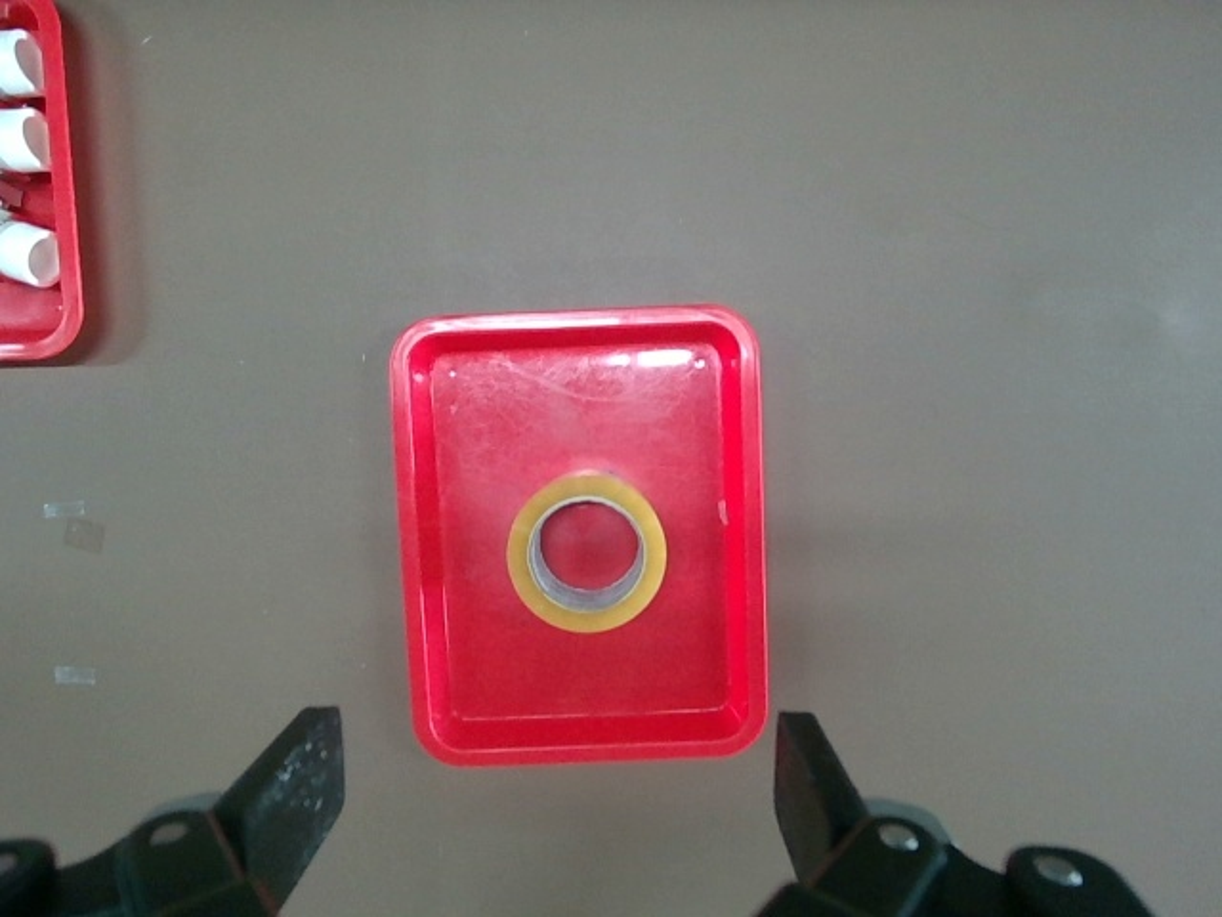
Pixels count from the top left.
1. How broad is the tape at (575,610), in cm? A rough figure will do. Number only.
11
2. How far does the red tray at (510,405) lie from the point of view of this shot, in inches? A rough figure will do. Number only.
22
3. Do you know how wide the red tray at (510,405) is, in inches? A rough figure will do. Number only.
11
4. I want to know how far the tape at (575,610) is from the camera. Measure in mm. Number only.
524
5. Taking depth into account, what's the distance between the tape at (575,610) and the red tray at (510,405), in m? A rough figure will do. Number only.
0.16
